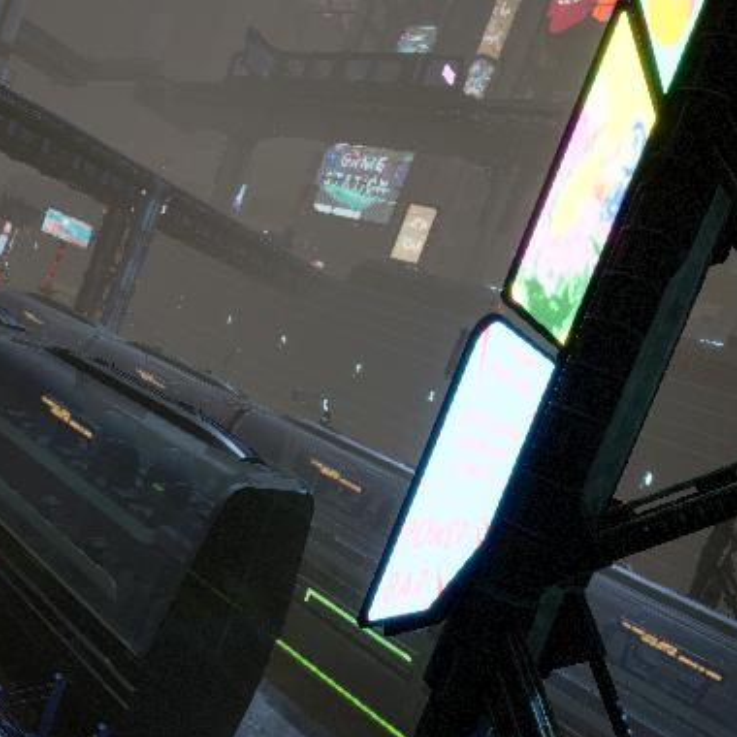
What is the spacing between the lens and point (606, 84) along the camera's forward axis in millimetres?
2548

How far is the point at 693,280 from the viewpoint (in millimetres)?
3812

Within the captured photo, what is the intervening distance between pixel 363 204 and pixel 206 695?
49184mm

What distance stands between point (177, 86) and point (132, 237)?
1212 inches

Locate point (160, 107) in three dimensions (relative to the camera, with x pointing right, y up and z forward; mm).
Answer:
(-18907, 23295, 59754)

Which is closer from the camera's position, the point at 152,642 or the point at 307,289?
the point at 152,642

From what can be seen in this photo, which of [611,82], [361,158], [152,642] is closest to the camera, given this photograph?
[611,82]

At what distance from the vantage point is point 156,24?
8347 cm

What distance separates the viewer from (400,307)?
37.2 m

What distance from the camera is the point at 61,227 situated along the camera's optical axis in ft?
118

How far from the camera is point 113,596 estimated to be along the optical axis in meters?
9.04

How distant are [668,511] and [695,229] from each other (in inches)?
65.5

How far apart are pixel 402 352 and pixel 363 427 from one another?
5.05 meters

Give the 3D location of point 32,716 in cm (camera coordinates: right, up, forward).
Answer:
(-609, -632, 1075)

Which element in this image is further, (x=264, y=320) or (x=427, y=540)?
(x=264, y=320)

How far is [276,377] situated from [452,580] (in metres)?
39.1

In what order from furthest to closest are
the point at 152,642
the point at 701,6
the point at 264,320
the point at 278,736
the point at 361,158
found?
the point at 361,158
the point at 264,320
the point at 278,736
the point at 152,642
the point at 701,6

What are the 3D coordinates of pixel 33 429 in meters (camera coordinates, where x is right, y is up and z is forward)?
(-6.30, -1.21, 11.78)

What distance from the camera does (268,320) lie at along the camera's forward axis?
142 feet

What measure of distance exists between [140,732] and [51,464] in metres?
4.73

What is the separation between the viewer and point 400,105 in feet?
137

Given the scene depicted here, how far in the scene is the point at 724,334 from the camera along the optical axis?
36.9 m

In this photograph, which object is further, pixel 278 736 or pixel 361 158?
pixel 361 158
